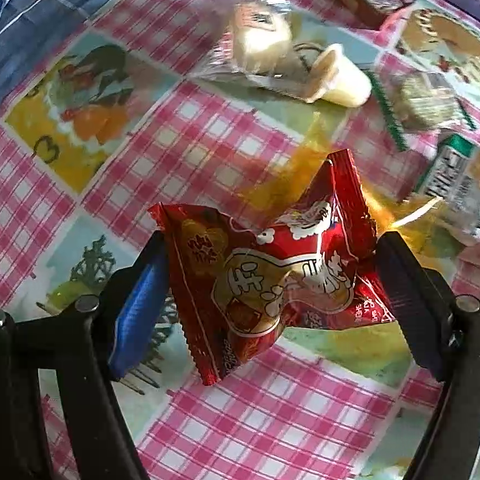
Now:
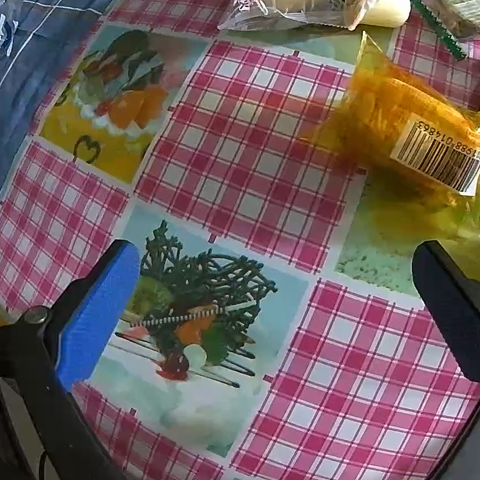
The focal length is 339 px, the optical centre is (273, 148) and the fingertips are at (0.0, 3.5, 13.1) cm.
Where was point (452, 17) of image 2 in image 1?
[405, 110]
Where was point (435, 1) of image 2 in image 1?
[393, 91]
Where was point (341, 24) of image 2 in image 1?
[300, 96]
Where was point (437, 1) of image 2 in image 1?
[395, 91]
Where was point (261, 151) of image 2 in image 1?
[200, 195]
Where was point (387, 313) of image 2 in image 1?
[282, 359]
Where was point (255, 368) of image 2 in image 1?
[161, 382]
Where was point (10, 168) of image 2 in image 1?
out of view
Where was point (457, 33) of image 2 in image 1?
[406, 125]
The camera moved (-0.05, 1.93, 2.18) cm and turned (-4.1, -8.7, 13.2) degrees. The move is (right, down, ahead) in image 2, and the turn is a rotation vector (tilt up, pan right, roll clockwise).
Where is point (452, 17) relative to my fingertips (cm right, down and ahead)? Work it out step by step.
Match in image 1: (405, 110)
Lens distortion: too large to triangulate
Depth by eye ~ 19.3 cm
Right of the camera ~ 12.1 cm
Down from the camera ~ -8.8 cm
From the fingertips = (right, down, depth) - fingertips = (12.1, -8.8, 19.3) - (0.0, 3.5, 13.1) = (12.1, -12.3, 6.2) cm
Between the fingers? no
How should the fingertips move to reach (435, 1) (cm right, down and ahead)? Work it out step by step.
Match in image 1: (393, 91)
Lens distortion: too large to triangulate
Depth by eye ~ 20.0 cm
Right of the camera ~ 11.2 cm
Down from the camera ~ -10.2 cm
From the fingertips = (right, down, depth) - fingertips = (11.2, -10.2, 20.0) - (0.0, 3.5, 13.1) = (11.2, -13.7, 6.9) cm
Between the fingers? no
